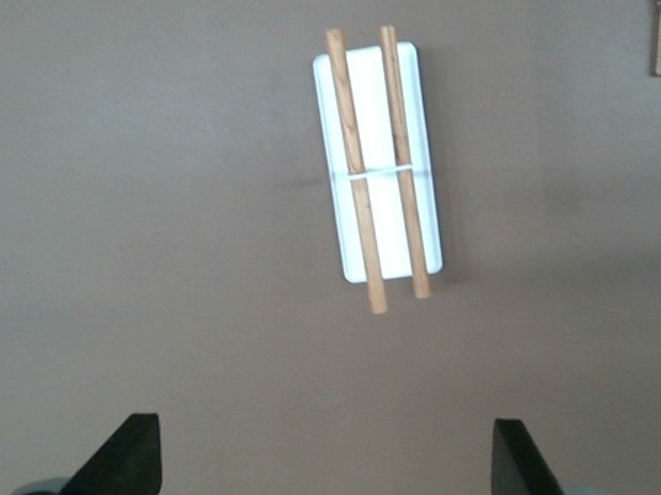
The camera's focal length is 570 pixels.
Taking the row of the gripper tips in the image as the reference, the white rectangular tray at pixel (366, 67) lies above it.
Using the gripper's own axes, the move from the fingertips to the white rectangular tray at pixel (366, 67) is 1 centimeter to the right, 19 centimeters up and 40 centimeters forward.
